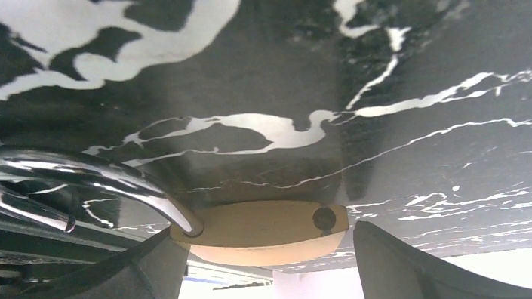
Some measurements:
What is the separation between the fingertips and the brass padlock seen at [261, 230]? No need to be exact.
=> 0.03 m
